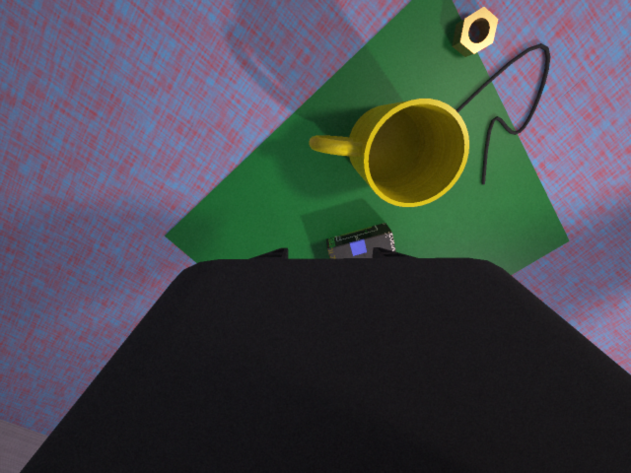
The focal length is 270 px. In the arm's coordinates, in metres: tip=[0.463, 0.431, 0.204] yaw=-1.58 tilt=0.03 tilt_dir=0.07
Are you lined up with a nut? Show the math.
Nut: at (484, 28)
Spot straight below the gripper: (321, 187)
Offset right in the image: about 0.127 m
Offset up in the image: about 0.129 m
Image right, in the arm's axes = (cos(yaw), sin(yaw)) = (cos(-1.58), sin(-1.58)) = (-0.009, -1.000)
Image up, in the arm's axes = (-sin(yaw), cos(yaw)) = (1.000, -0.009)
Move = offset right * image right + offset up * image up = 0.127 * (-0.009, -1.000) + 0.129 * (1.000, -0.009) = (0.128, -0.128) m
Goal = tip + move = (0.463, 0.431) + (0.128, -0.128) = (0.591, 0.303) m
Distance to move = sqrt(0.128^2 + (-0.128)^2) = 0.181 m
Lined up (within 0.02 m)? 0.181 >= 0.02, so no
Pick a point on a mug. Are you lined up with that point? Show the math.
Mug: at (405, 150)
Spot straight below the gripper: (321, 187)
Offset right in the image: about 0.079 m
Offset up in the image: about 0.037 m
Image right, in the arm's axes = (cos(yaw), sin(yaw)) = (cos(-1.58), sin(-1.58)) = (-0.009, -1.000)
Image up, in the arm's axes = (-sin(yaw), cos(yaw)) = (1.000, -0.009)
Move = offset right * image right + offset up * image up = 0.079 * (-0.009, -1.000) + 0.037 * (1.000, -0.009) = (0.036, -0.079) m
Goal = tip + move = (0.463, 0.431) + (0.036, -0.079) = (0.499, 0.352) m
Distance to move = sqrt(0.036^2 + (-0.079)^2) = 0.087 m
Lined up (within 0.02 m)? 0.087 >= 0.02, so no
